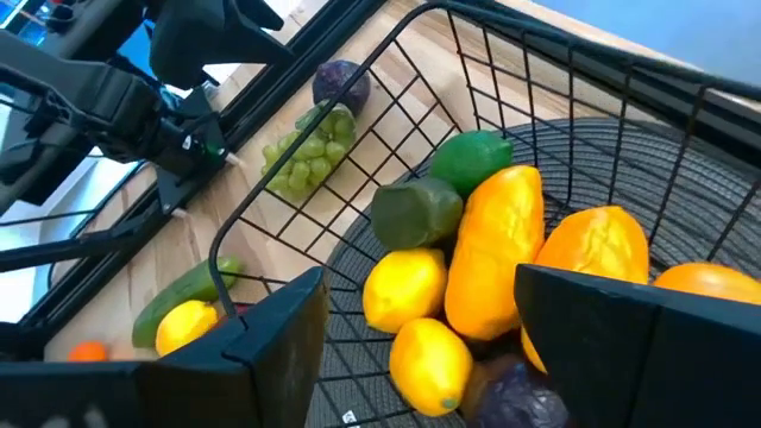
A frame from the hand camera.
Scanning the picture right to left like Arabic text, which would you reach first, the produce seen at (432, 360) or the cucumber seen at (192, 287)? The produce
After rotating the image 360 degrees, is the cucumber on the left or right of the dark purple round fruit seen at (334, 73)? Left
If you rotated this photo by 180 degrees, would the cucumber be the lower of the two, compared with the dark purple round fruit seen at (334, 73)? No
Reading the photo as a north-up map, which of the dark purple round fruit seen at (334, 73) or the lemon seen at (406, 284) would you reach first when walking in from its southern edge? The lemon
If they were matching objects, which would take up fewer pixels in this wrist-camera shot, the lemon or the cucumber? The cucumber
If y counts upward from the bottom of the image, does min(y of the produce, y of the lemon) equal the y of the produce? Yes
